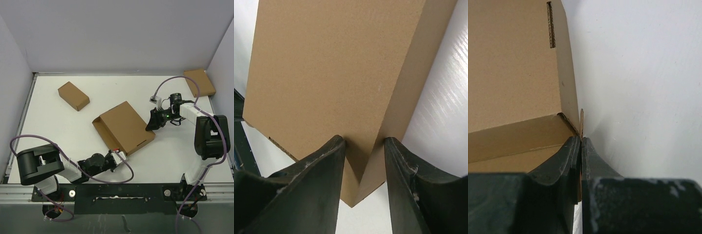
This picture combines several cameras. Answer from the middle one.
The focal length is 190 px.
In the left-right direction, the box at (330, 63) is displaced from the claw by 3cm to the left.
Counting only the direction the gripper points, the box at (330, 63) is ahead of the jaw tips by 5cm.
